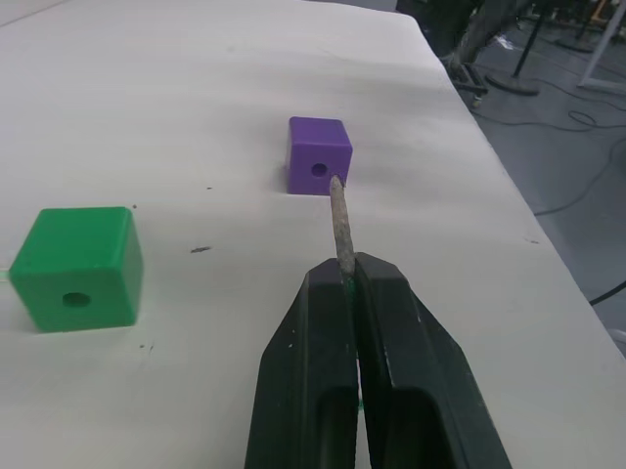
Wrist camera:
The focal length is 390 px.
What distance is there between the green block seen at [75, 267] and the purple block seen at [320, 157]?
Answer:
Roughly 11.1 cm
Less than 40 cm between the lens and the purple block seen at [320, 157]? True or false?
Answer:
True
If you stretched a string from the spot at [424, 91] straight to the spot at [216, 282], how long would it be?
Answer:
Roughly 26.5 cm
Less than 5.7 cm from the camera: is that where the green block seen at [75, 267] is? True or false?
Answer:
False
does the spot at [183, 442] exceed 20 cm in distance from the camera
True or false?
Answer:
False
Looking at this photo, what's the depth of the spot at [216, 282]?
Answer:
Roughly 14.5 cm
